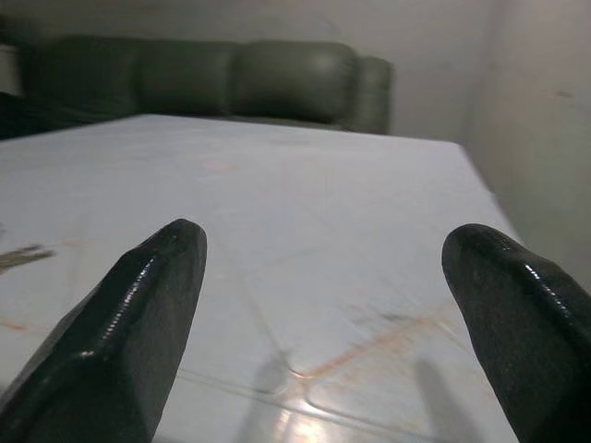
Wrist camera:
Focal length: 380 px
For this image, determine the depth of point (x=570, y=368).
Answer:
Somewhere near 5.9 centimeters.
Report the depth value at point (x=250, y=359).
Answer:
Maybe 20.1 centimeters.
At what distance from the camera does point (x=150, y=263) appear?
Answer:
Roughly 7.1 centimeters.
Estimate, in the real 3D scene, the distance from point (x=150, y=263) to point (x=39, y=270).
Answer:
Somewhere around 25.8 centimeters.
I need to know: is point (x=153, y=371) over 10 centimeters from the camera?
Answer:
nope
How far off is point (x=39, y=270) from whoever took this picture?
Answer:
The depth is 27.2 centimeters.
